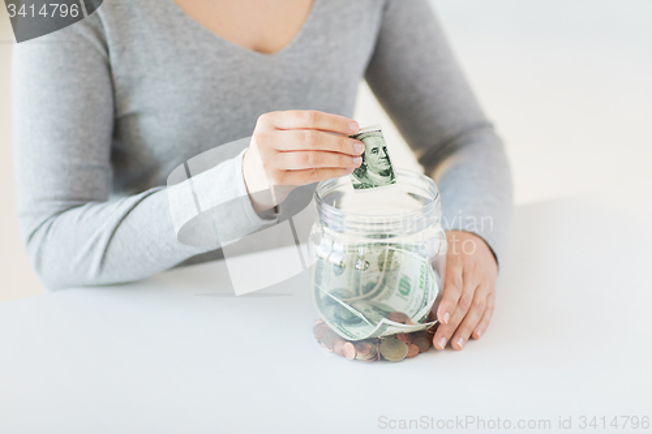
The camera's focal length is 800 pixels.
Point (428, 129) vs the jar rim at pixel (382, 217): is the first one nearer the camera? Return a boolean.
false
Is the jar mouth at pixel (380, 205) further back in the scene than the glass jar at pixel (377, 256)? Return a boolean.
true
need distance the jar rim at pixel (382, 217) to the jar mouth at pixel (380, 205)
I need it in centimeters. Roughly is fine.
approximately 14 cm
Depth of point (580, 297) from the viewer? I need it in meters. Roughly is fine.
approximately 0.84 m
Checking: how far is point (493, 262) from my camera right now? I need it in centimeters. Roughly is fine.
approximately 86 cm
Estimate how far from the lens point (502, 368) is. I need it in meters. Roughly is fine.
approximately 0.74 m
